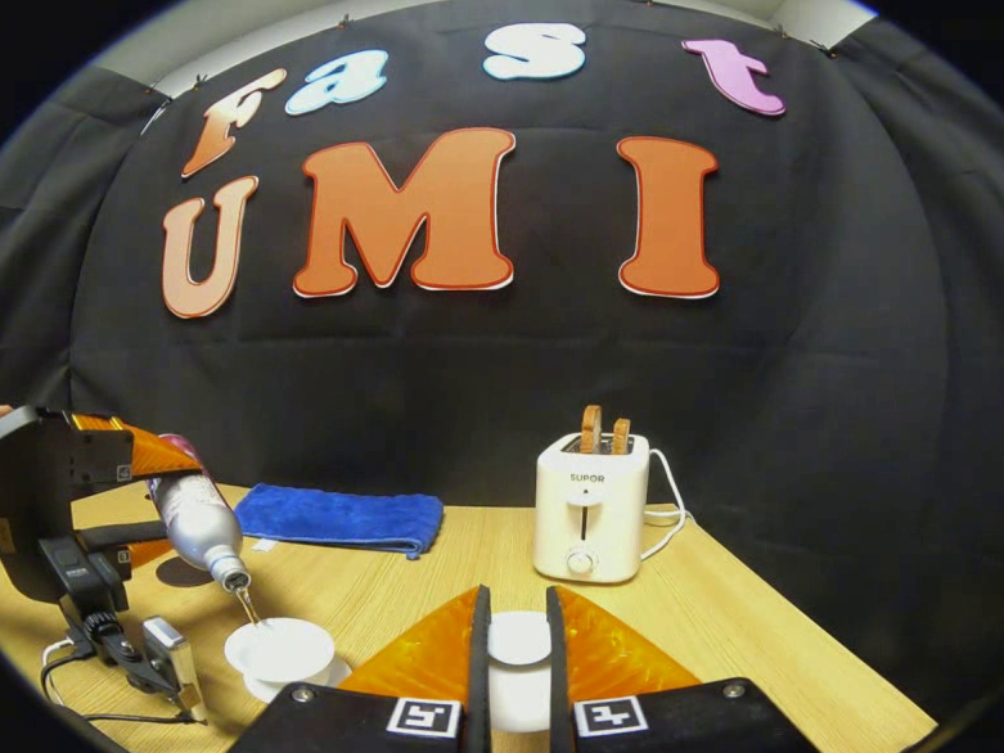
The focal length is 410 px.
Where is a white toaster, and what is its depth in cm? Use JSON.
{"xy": [591, 485], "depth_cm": 41.0}
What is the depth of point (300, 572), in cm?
43.6
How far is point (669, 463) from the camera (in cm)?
63.3
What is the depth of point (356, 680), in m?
0.08
